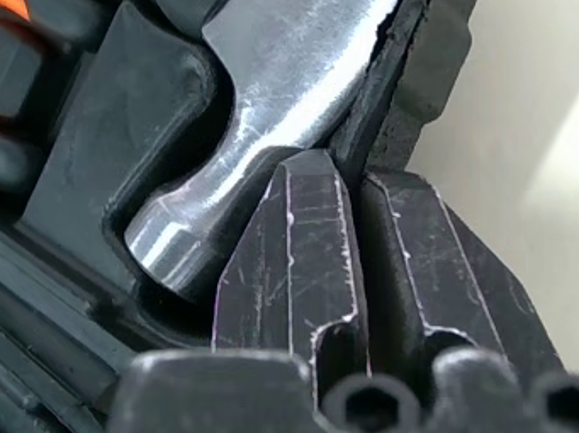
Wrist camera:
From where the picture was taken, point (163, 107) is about 0.127 m away.
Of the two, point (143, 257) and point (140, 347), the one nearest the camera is point (140, 347).
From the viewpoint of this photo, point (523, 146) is 0.134 m away.
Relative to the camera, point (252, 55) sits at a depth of 0.113 m.
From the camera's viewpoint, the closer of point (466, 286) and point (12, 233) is point (466, 286).
